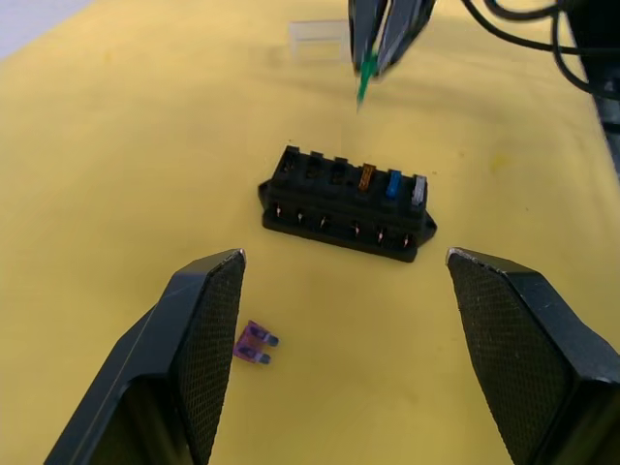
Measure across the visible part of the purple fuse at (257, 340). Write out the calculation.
True size ≈ 1.7 cm
Endpoints: (248, 360), (265, 327)
Apparent size = √((265 − 248)² + (360 − 327)²) = 37 px
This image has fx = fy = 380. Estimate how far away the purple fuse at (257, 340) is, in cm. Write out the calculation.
Distance = focal length × true size / apparent size = 380 × 1.7 / 37 = 17.5 cm
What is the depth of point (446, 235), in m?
0.239
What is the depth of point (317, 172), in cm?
22.0
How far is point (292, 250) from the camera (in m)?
0.232
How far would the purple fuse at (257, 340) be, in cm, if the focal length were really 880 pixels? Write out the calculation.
Distance = focal length × true size / apparent size = 880 × 1.7 / 37 = 40.4 cm
